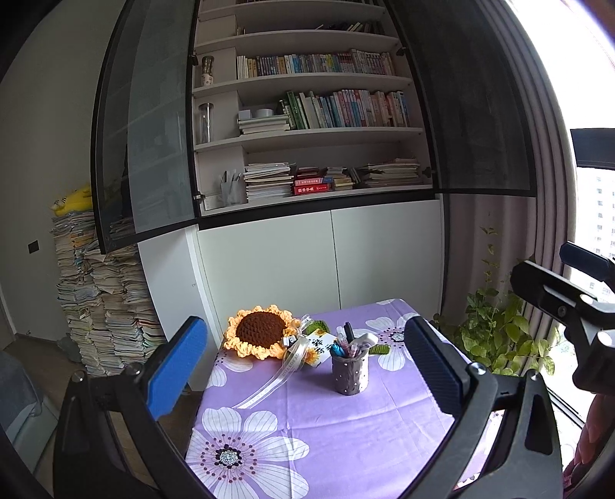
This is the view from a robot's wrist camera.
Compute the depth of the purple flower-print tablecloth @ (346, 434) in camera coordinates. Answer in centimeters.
30 centimeters.
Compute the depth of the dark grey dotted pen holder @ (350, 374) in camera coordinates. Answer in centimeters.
37 centimeters.
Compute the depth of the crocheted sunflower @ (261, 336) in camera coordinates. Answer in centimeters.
54 centimeters.
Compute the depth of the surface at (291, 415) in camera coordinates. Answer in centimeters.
35 centimeters.
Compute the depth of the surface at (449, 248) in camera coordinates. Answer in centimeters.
100 centimeters.
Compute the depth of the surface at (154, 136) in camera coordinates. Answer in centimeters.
53 centimeters.
